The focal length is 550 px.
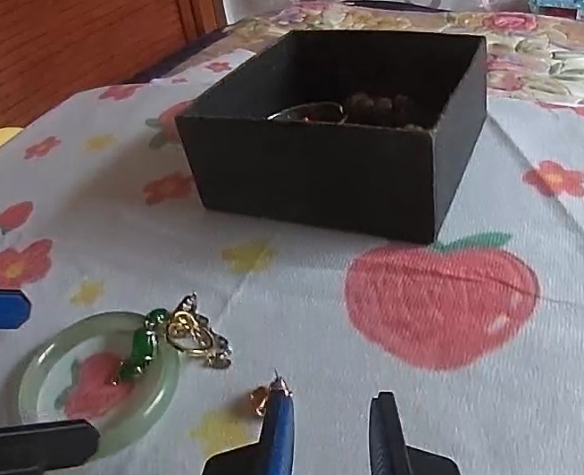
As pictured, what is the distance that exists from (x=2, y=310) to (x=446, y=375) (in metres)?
0.186

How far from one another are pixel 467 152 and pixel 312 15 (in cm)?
127.5

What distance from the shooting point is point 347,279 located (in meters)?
0.233

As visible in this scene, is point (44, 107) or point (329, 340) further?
point (44, 107)

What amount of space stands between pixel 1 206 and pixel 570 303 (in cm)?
36.1

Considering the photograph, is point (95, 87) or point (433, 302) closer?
point (433, 302)

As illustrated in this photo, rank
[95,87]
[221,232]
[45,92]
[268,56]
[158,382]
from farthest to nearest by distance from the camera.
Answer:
[95,87]
[45,92]
[268,56]
[221,232]
[158,382]

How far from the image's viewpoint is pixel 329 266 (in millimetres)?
242

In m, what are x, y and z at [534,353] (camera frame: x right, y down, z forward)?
(0.088, 0.042, 0.184)

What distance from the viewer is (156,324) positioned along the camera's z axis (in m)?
0.215

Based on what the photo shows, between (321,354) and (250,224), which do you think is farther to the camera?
(250,224)

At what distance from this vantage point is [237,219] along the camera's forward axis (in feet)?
0.930

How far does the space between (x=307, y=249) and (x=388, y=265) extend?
4.0 cm

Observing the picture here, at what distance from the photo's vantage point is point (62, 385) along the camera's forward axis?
21.4cm

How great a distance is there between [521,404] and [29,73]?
42.57 inches

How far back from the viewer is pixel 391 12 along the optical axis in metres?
1.401

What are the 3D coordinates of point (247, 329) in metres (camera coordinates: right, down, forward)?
(-0.018, 0.037, 0.221)

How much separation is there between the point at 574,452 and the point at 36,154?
42.5cm

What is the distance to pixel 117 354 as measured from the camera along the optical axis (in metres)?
0.222

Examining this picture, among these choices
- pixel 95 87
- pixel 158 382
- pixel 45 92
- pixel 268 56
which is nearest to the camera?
pixel 158 382

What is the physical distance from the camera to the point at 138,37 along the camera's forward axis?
1246 millimetres

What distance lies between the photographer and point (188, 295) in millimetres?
227

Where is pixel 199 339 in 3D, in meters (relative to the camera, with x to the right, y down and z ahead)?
(-0.037, 0.040, 0.215)
